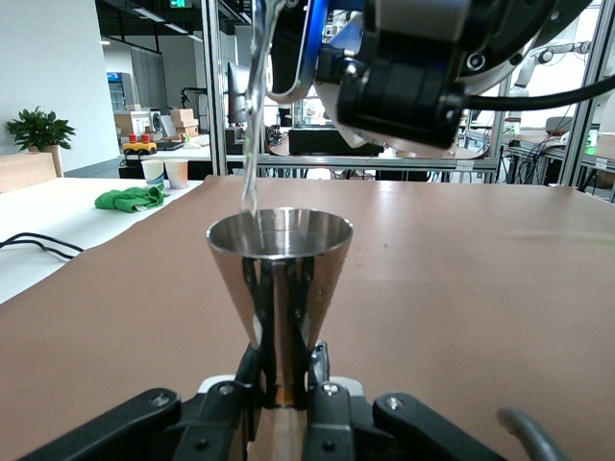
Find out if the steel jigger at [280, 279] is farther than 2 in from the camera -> yes
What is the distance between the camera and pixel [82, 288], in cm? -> 52.6 cm
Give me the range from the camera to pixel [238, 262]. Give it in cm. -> 10.9 cm
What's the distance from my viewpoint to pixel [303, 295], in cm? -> 11.6 cm
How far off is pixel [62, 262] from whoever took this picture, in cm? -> 62.7 cm
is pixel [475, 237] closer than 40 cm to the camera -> no
